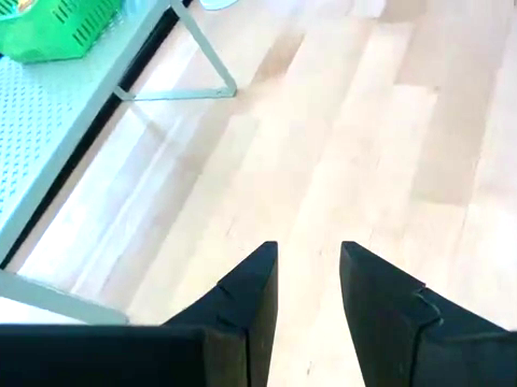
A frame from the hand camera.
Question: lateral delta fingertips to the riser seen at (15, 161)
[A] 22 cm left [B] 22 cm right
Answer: [A] 22 cm left

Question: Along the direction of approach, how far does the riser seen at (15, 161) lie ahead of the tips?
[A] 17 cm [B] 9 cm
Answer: [A] 17 cm

